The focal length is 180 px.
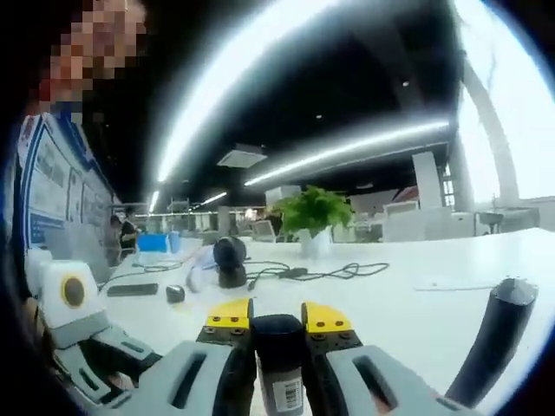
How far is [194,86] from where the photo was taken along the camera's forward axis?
1.776 m

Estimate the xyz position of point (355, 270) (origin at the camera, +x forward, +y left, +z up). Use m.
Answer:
(0.508, -0.211, -0.168)

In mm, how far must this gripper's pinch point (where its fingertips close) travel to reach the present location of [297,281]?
391

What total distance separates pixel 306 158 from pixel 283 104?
1.780 meters

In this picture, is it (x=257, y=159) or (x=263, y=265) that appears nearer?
(x=263, y=265)

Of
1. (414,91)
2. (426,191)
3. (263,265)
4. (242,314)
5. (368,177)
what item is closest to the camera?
(242,314)

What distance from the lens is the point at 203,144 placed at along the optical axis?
3.255 m

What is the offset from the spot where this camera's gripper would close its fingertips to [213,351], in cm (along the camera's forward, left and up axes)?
(-7.7, 3.8, 0.5)

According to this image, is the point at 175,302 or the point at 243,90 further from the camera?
the point at 243,90

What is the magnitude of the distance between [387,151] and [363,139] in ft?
3.608

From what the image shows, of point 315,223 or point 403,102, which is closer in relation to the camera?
point 315,223

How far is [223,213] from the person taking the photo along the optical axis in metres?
5.154

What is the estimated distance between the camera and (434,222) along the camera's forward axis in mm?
942

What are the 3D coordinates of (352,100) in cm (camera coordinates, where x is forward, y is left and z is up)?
(236.6, -105.8, 181.9)

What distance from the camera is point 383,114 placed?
8.712 feet

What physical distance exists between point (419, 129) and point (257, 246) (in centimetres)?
383.0

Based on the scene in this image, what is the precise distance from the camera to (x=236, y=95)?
216.8 centimetres

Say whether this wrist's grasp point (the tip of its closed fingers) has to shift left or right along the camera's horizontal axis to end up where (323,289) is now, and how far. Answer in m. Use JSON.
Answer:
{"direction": "right", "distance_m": 0.079}

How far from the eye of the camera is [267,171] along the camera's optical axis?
4.761 meters

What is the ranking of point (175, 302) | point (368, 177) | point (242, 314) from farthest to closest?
point (368, 177) > point (175, 302) > point (242, 314)

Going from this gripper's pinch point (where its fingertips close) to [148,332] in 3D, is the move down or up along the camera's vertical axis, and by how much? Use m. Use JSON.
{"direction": "down", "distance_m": 0.140}

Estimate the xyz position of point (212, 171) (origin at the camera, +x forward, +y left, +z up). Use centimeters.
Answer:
(445.9, 189.6, 114.5)

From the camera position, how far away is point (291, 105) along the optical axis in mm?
2511

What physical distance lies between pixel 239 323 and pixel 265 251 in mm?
1044

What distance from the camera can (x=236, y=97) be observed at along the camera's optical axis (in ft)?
7.211

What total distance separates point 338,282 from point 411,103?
11.204 feet

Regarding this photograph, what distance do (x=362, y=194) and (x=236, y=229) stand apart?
376.7 centimetres
